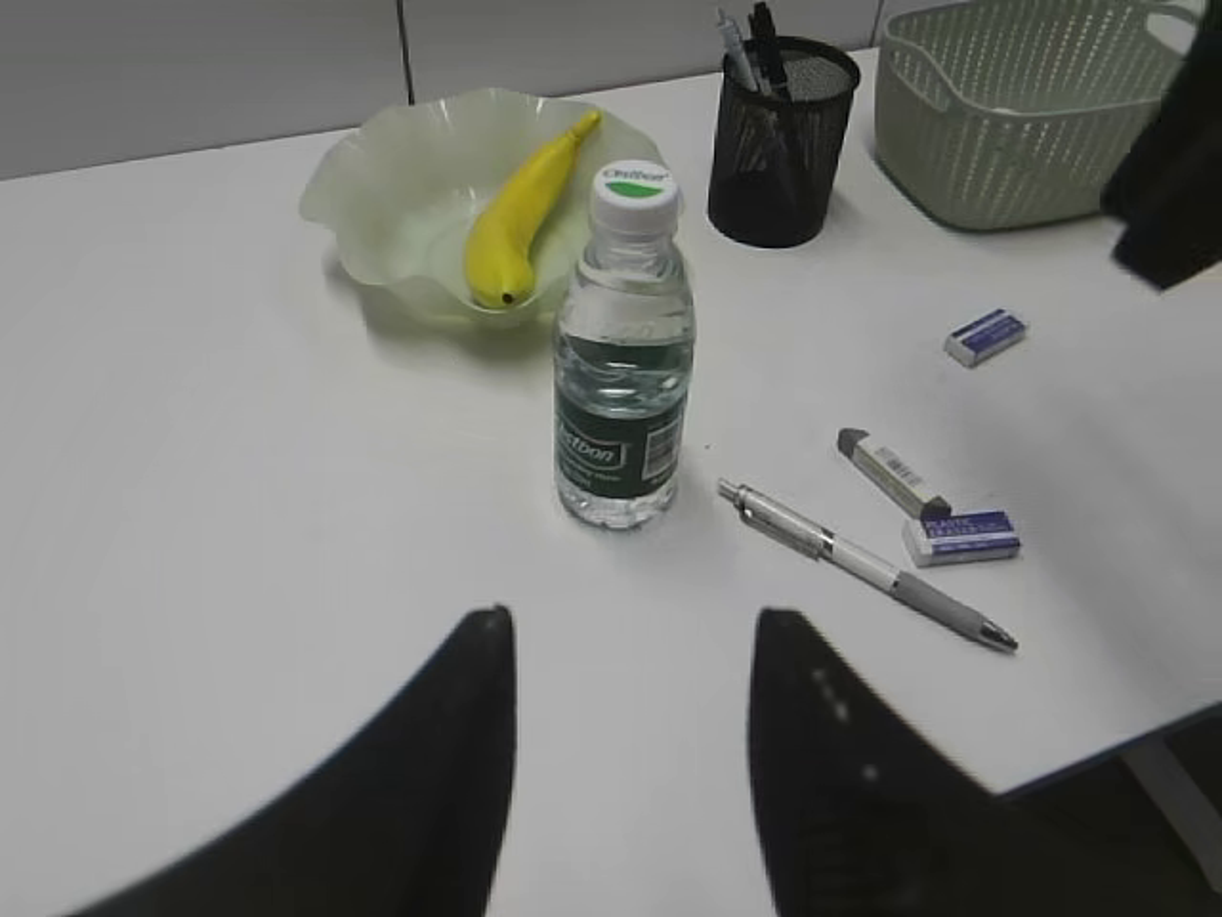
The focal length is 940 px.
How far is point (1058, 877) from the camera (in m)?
0.07
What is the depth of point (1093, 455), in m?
0.48
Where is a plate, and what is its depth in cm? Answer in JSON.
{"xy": [392, 201], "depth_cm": 58.0}
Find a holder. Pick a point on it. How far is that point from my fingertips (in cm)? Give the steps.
Where the fingertips would meet: pixel (633, 699), depth ~ 12.0 cm
Holder: pixel (781, 144), depth ~ 54.7 cm
Ahead = object depth - fingertip depth = 54.7 - 12.0 = 42.7 cm
Right of the fingertips ~ 9.6 cm
Down from the fingertips ~ -19.6 cm
Straight-line distance = sqrt(ahead**2 + right**2 + down**2) = sqrt(42.7**2 + 9.6**2 + (-19.6)**2) = 48.0 cm
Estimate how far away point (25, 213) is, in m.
0.59
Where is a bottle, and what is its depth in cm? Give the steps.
Position in the image: (625, 352)
Edges: (556, 339), (693, 349)
Span in the image = sqrt((693 - 556)**2 + (349 - 339)**2) = 137 px
Physical span ~ 5.5 cm
Distance from the camera = focal length * physical span / span in the image = 940 * 5.5 / 137 = 37.7 cm
